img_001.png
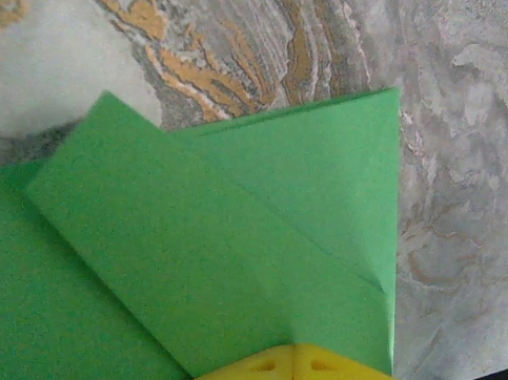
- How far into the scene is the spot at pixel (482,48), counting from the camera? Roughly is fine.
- 135 mm
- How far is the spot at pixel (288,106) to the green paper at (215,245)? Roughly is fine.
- 30 mm
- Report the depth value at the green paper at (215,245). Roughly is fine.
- 73 mm
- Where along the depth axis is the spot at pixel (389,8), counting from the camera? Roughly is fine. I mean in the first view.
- 97 mm
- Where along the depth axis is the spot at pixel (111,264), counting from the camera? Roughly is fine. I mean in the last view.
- 62 mm
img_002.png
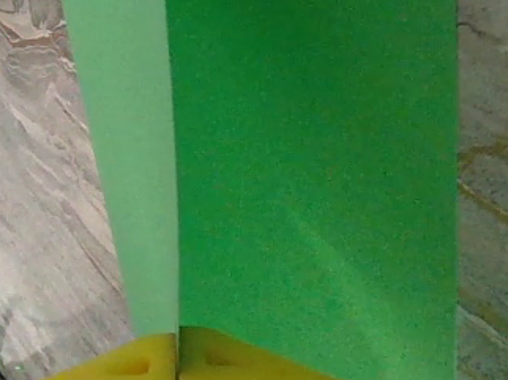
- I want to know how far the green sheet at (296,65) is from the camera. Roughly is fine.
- 89 mm
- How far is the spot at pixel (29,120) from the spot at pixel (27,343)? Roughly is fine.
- 181 mm
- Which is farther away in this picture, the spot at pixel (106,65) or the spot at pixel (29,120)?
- the spot at pixel (29,120)
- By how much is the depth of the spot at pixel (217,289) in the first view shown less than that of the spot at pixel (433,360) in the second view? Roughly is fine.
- 28 mm
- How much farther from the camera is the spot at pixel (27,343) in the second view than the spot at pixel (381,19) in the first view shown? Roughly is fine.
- 242 mm
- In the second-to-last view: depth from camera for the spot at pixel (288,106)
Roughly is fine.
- 80 mm
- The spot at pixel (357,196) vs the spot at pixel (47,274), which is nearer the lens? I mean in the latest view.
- the spot at pixel (357,196)
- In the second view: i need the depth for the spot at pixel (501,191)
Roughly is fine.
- 83 mm
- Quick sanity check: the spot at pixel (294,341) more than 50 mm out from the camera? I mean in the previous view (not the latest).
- yes
